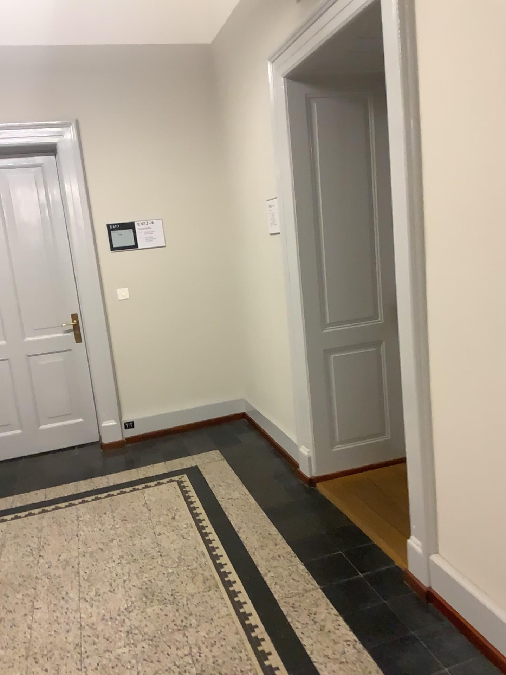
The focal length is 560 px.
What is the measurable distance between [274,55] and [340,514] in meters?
2.51

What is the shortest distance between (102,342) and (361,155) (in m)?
2.39

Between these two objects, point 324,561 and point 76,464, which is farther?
point 76,464

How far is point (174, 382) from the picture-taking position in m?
4.61

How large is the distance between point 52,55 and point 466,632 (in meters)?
4.27

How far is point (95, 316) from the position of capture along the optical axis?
14.3ft

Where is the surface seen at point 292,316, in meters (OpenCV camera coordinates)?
(0.24, -0.08, 3.27)

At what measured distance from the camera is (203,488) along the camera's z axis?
3512 millimetres

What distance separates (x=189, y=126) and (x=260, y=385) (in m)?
2.08

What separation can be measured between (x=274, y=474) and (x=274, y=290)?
119 cm

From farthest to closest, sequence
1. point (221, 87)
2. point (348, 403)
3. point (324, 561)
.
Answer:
point (221, 87), point (348, 403), point (324, 561)

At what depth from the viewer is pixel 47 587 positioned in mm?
2613

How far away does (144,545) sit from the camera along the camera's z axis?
2.89m

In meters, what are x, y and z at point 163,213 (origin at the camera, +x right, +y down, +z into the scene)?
(-0.69, -0.91, 4.40)

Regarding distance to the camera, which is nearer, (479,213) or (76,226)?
(479,213)

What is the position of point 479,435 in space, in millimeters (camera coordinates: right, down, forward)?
(763, 351, 1876)

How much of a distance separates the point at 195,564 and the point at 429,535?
1.12 metres

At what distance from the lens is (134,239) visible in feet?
14.2

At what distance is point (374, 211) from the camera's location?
3.29m

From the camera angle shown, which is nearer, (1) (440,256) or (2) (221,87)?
(1) (440,256)

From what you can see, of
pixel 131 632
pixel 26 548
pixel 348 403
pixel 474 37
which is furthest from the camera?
pixel 348 403

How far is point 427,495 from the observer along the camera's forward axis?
220cm

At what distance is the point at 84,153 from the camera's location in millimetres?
4160
